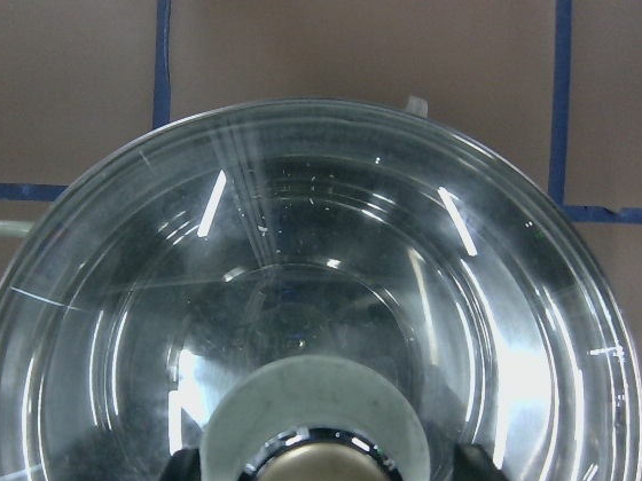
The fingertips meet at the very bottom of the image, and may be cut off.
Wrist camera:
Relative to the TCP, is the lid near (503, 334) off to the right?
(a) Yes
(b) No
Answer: a
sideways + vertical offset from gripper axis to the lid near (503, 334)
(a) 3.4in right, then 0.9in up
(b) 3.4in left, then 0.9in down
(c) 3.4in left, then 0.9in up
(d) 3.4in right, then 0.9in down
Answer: a
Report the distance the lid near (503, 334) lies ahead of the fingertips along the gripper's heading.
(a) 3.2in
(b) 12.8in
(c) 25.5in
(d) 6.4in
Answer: a
